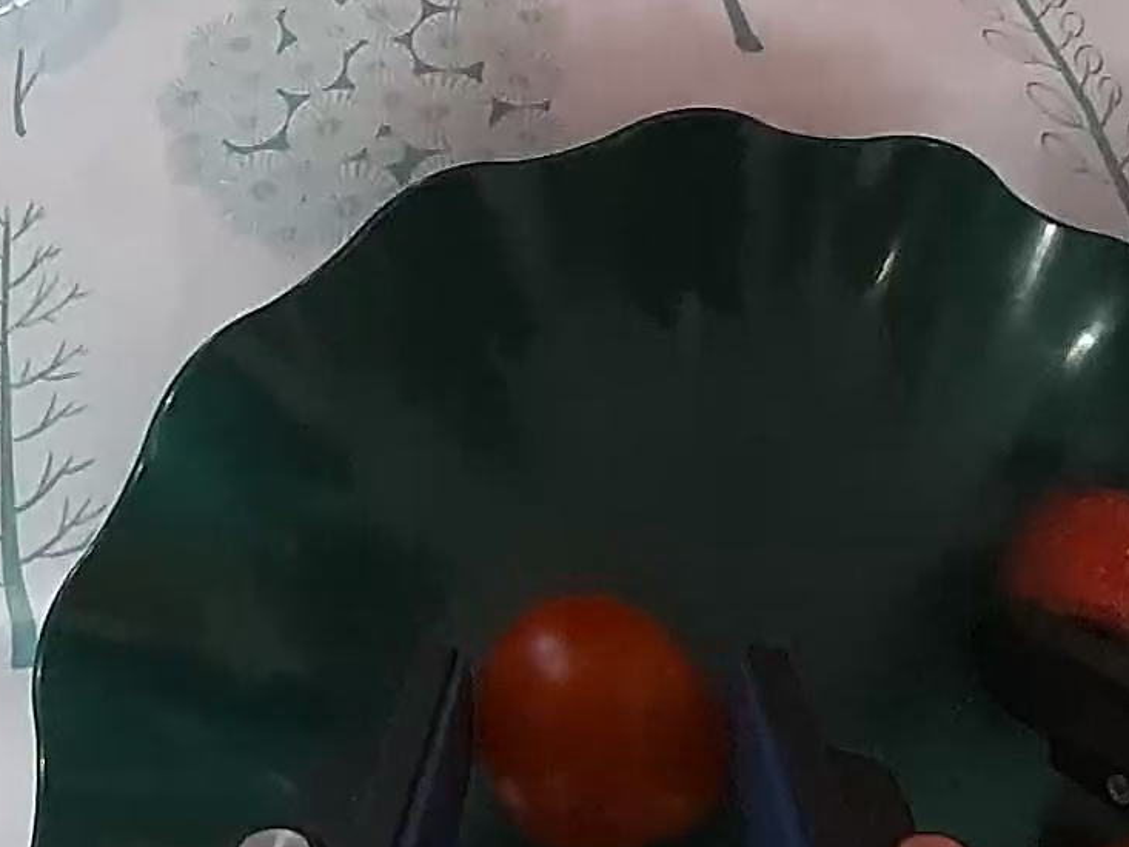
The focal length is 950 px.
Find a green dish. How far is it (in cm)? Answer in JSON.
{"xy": [726, 373], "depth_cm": 16.1}
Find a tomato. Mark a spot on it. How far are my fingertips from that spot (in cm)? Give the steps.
Where the fingertips would meet: at (585, 687), depth ≈ 13.1 cm
Tomato: at (596, 727), depth ≈ 11.0 cm
Forward = object depth − fingertip depth = 11.0 − 13.1 = -2.1 cm
Right of the fingertips ≈ 0.1 cm
Down from the fingertips ≈ -0.1 cm
Distance = √(forward² + right² + down²) = √((-2.1)² + 0.1² + (-0.1)²) = 2.1 cm
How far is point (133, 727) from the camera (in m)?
0.12
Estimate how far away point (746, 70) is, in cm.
19.5
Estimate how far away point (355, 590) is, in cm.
14.4
